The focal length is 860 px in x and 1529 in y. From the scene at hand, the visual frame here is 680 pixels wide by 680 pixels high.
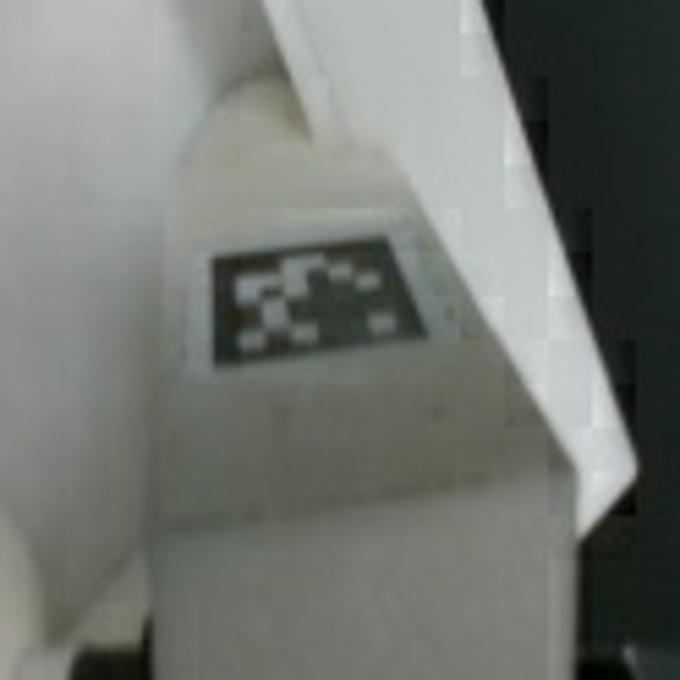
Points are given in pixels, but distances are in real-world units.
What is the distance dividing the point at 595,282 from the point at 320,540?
0.107 meters

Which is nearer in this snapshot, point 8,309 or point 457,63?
point 457,63

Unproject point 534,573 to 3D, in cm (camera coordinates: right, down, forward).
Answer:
(1.4, 0.9, 6.5)

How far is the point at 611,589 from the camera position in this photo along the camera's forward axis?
171 mm

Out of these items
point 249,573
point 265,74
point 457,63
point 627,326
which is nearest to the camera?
point 249,573

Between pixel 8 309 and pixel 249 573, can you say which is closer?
pixel 249 573

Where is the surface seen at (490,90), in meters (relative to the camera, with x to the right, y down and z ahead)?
(0.021, -0.019, 0.118)

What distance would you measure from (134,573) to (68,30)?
0.055 m

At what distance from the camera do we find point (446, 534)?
0.207 feet

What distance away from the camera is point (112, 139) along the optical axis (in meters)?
0.140

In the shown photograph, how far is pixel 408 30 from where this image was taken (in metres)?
0.115

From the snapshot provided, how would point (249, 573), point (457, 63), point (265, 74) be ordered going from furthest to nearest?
point (265, 74), point (457, 63), point (249, 573)

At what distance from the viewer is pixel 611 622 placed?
0.173 meters

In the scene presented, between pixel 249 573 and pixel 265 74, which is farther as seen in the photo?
pixel 265 74

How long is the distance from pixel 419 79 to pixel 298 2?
17mm

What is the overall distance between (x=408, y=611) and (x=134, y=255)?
0.093 m

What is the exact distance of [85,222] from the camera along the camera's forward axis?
14.3 centimetres

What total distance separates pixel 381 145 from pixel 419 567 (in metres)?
0.061

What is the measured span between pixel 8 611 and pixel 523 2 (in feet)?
0.336

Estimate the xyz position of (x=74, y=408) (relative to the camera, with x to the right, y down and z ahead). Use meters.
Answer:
(-0.046, 0.007, 0.150)

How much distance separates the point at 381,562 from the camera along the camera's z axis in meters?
0.063

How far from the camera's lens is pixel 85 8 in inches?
5.32

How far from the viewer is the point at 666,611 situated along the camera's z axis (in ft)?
0.570
